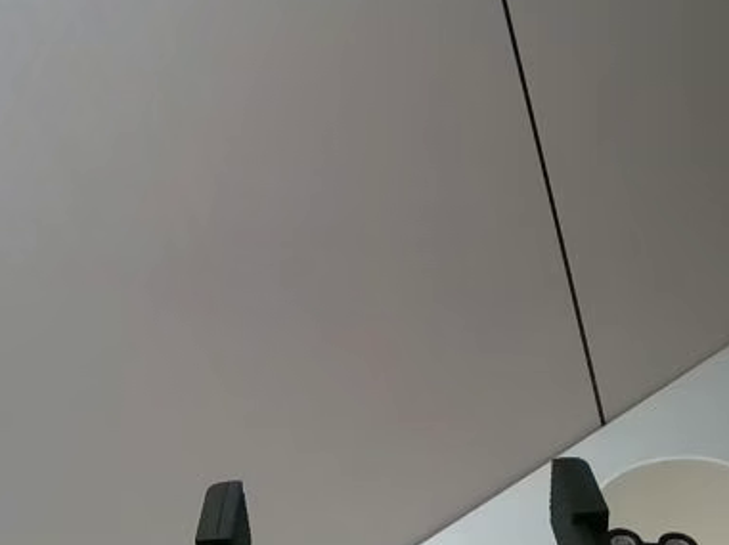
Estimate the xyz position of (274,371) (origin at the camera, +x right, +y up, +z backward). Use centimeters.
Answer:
(-5.7, -6.3, -48.5)

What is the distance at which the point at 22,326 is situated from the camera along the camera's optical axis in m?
0.408

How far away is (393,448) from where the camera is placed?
53.7cm

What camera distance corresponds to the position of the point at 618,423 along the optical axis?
62.1cm

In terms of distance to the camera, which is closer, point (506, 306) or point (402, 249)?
point (402, 249)

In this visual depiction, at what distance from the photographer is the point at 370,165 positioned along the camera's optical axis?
19.29 inches

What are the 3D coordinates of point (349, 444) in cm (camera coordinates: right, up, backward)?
(-1.0, -11.7, -52.0)

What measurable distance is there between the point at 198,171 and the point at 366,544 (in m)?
0.288

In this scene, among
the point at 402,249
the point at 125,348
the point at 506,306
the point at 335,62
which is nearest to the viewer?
the point at 125,348

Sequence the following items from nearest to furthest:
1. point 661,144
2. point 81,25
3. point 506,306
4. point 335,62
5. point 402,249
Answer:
point 81,25
point 335,62
point 402,249
point 506,306
point 661,144

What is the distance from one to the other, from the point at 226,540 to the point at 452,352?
39.5cm

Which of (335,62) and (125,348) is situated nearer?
(125,348)

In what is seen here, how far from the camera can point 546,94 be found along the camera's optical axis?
1.791ft

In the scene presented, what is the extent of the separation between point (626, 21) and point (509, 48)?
112mm

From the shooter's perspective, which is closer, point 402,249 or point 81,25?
point 81,25

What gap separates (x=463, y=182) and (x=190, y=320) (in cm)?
20.9

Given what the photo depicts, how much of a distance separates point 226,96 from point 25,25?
0.112 metres

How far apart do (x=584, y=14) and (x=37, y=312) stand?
16.67 inches

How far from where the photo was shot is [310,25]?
0.455 metres

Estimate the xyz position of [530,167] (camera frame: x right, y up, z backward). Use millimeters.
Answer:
(122, 77, -551)

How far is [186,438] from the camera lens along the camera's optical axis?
1.523 feet

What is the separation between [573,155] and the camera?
1.860 ft

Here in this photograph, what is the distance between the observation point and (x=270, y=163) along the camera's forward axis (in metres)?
0.459
